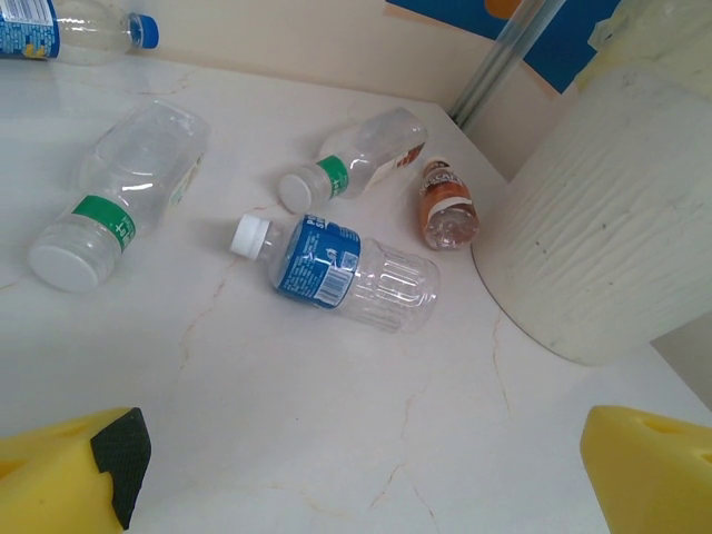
Input: Is the 31 mm opening of the gripper too small for the white cap at column 250, row 233? (Y/N)
Output: N.
Input: Does the small orange bottle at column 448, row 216 appear to the left or to the right of the white cap at column 250, row 233 in the frame?
Output: Right.
